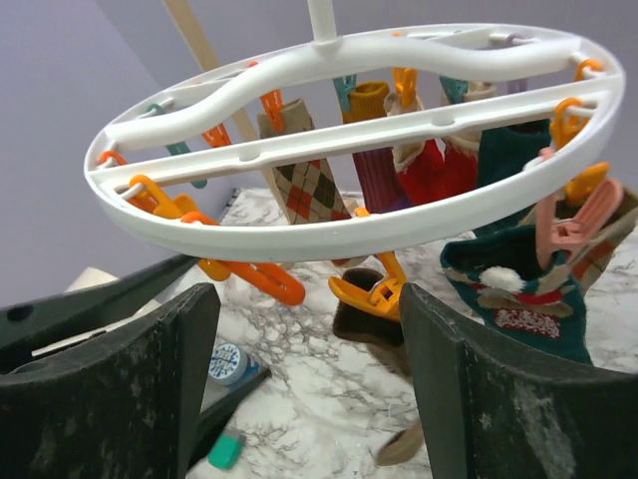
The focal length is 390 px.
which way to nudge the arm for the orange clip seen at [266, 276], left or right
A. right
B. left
B.
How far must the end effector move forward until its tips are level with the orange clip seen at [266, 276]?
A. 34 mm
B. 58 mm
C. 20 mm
A.
